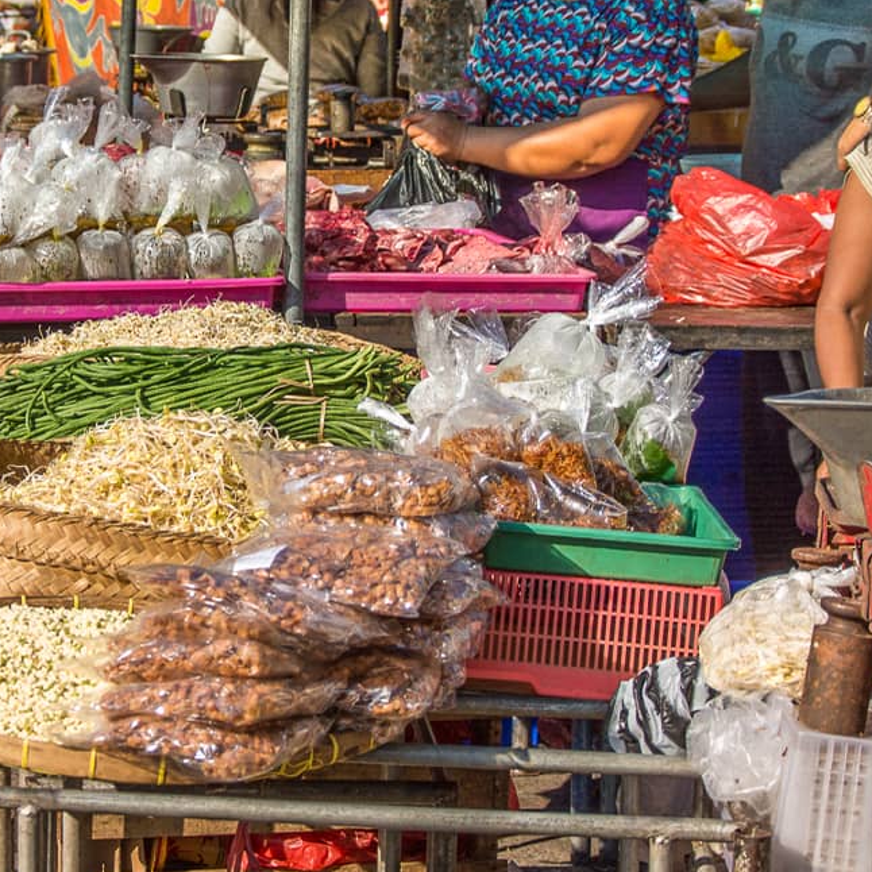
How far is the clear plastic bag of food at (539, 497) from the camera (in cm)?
318.8
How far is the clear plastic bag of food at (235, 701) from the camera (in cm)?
253.5
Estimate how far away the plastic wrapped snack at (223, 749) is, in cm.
251.8
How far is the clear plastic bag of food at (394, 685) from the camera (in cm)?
264.1
